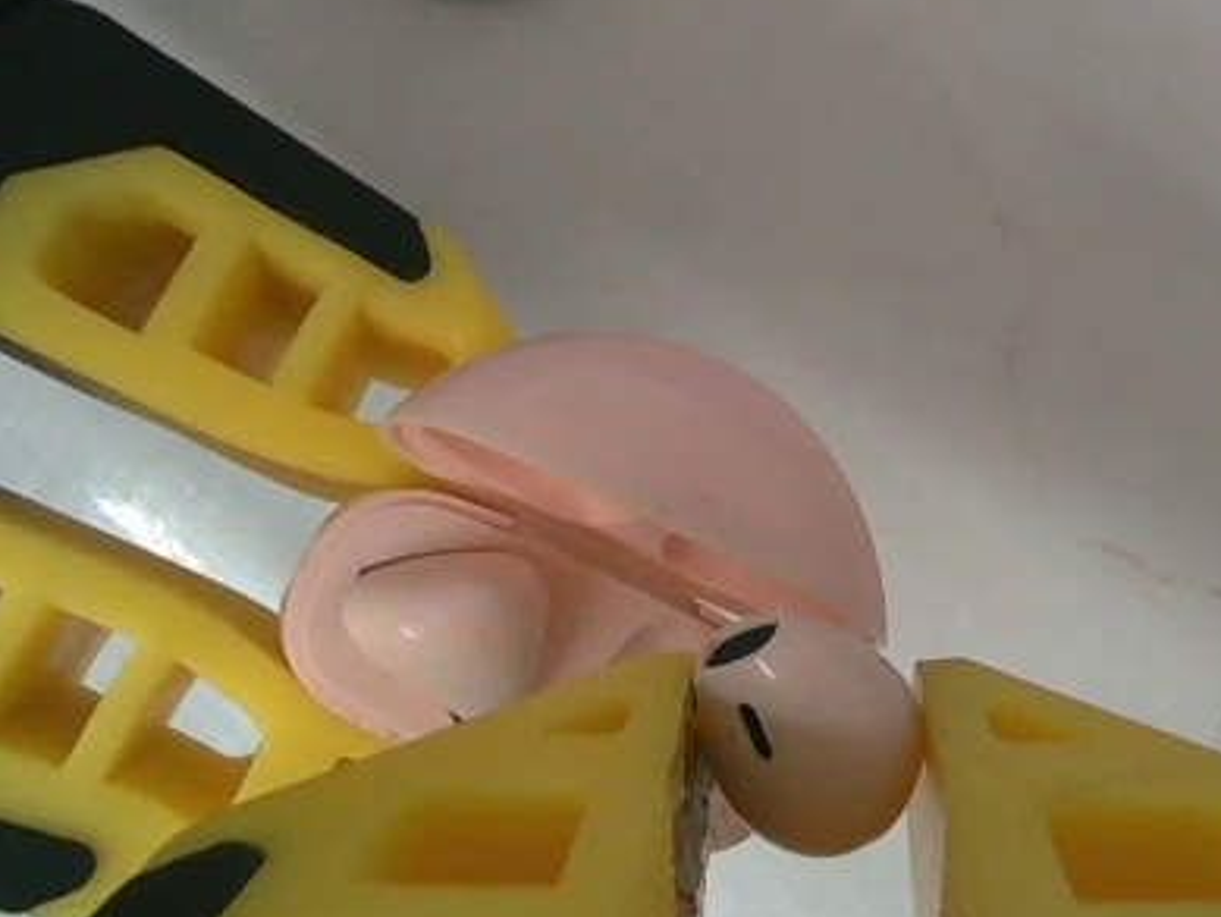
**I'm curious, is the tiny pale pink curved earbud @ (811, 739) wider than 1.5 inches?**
No.

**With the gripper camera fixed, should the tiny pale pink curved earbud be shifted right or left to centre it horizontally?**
left

